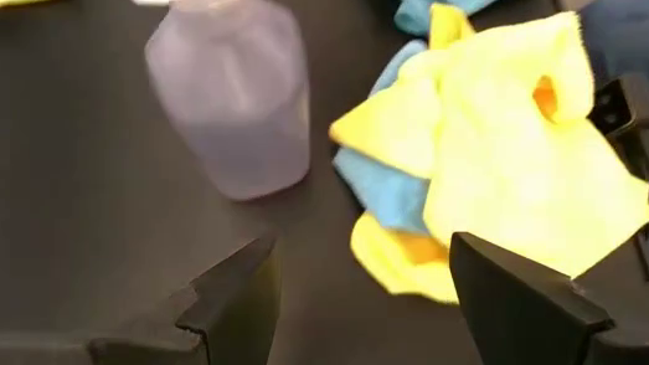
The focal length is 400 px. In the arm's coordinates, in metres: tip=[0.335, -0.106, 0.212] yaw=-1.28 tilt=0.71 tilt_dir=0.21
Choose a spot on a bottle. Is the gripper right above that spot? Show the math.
Bottle: at (235, 85)
Where the gripper would land: (324, 311)
Error right in the image ≈ -0.056 m
Error up in the image ≈ 0.108 m
Image right, in the arm's axes = (cos(yaw), sin(yaw)) = (cos(-1.28), sin(-1.28)) = (0.287, -0.958)
Image up, in the arm's axes = (-sin(yaw), cos(yaw)) = (0.958, 0.287)
Move = error right × image right + error up × image up = -0.056 × (0.287, -0.958) + 0.108 × (0.958, 0.287) = (0.087, 0.085) m
Target = tip + move = (0.335, -0.106) + (0.087, 0.085) = (0.422, -0.021) m
Length of the move = √(0.087² + 0.085²) = 0.122 m
Lined up (within 0.02 m)? 0.122 ≥ 0.02, so no
